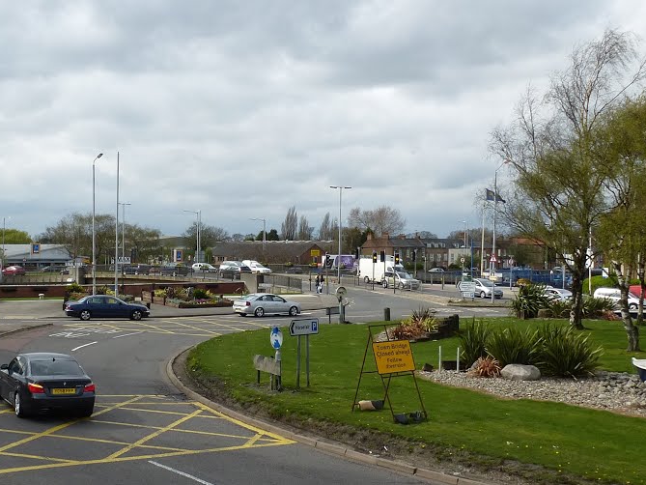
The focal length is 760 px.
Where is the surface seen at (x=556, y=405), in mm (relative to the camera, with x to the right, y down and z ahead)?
(4953, 3449, 16097)

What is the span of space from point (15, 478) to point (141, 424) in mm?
4345

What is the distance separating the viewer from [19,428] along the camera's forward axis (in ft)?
48.4

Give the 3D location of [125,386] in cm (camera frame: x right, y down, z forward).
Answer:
(-523, 382, 2022)

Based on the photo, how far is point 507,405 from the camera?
16032 mm

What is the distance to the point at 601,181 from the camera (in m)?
27.3

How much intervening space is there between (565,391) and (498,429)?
167 inches

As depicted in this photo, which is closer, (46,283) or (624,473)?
(624,473)

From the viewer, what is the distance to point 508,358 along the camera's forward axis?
19.7 m

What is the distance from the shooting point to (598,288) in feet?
184

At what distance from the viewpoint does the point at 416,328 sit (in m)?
29.4

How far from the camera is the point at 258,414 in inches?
640

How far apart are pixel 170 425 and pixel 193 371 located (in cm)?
702

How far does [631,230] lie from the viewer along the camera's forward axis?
23309 millimetres

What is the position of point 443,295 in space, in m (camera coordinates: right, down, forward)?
(10.45, 4.56, 65.88)

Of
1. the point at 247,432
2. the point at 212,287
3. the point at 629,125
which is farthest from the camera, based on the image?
the point at 212,287

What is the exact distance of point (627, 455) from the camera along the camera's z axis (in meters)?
12.1

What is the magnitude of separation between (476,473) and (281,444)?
3.76m

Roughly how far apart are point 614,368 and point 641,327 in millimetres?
13528

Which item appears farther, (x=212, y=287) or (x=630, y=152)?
(x=212, y=287)

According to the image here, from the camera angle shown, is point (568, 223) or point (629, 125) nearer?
point (629, 125)

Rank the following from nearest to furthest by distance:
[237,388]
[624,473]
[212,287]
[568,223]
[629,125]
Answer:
[624,473] → [237,388] → [629,125] → [568,223] → [212,287]

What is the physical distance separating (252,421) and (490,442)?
16.8ft
